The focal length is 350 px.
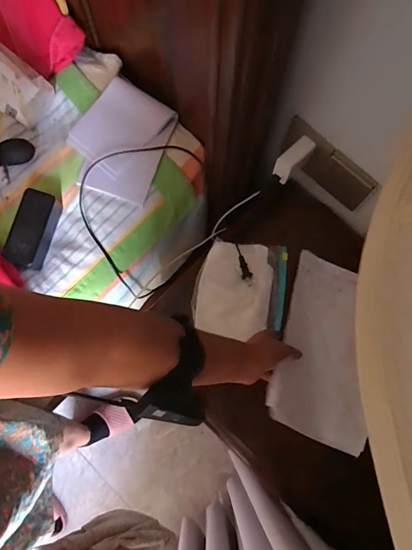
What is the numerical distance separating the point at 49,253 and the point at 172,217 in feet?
0.782

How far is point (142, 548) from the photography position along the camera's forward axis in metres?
0.431

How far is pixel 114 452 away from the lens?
1.096m

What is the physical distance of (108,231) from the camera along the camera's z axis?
0.660 meters

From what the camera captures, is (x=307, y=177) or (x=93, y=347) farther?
(x=307, y=177)

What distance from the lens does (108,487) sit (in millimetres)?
1051

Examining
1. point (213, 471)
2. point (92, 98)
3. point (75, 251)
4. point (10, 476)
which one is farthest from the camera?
point (213, 471)

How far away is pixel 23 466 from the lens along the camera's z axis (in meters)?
0.566

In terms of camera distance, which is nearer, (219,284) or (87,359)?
(87,359)

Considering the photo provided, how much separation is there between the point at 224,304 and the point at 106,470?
799 mm

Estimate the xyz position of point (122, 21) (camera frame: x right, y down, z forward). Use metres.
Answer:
(-0.159, -0.477, 0.722)

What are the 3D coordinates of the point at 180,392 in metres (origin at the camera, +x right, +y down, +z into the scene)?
(-0.027, 0.124, 0.359)

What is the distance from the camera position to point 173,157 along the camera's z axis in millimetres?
690

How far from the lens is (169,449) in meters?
1.120

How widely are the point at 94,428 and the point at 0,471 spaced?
2.001 feet

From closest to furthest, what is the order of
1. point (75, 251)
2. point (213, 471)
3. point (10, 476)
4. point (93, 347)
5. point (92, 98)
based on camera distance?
point (93, 347) < point (10, 476) < point (75, 251) < point (92, 98) < point (213, 471)

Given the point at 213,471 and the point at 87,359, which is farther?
the point at 213,471

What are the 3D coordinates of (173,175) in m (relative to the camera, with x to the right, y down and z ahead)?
(-0.061, -0.186, 0.694)

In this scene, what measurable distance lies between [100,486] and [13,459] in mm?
614

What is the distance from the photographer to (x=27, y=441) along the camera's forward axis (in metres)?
0.574

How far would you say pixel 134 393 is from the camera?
1159mm

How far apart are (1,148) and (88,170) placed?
0.159 metres

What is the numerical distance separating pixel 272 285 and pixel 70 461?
94.3cm
